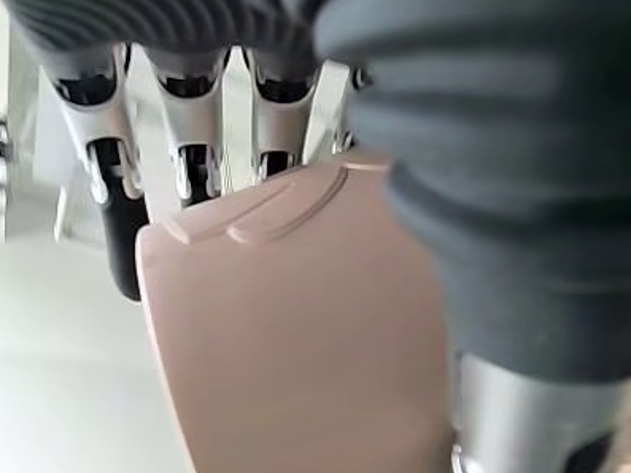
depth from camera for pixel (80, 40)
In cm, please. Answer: 10.0 cm.
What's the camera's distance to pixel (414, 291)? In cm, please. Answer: 9.4 cm.
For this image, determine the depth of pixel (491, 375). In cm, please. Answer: 7.0 cm.
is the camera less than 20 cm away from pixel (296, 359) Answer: Yes.
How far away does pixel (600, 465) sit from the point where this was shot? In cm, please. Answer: 8.0 cm.
